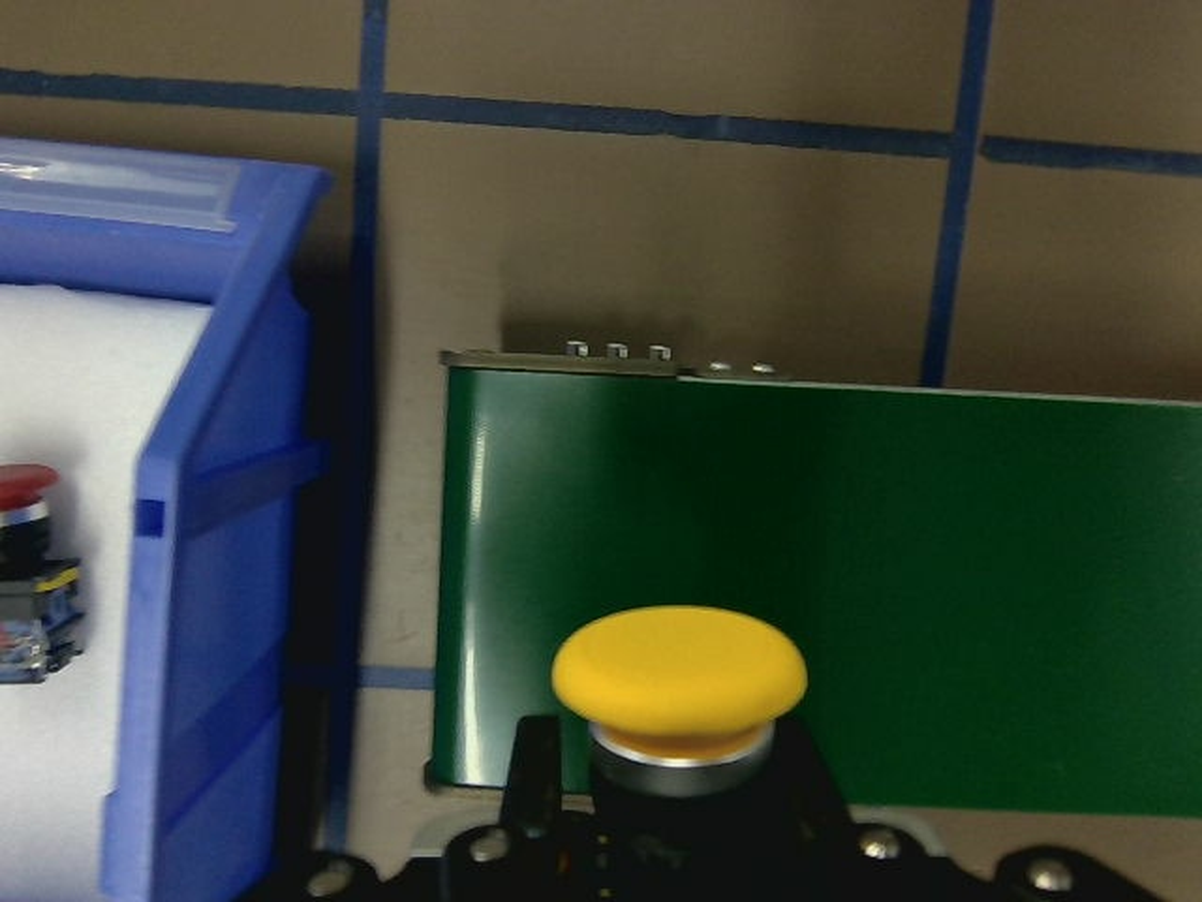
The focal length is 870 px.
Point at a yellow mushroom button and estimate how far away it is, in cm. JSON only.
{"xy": [678, 681], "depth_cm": 14.0}
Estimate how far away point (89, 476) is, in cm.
34.0
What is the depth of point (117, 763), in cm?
24.0
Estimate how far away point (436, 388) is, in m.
0.365
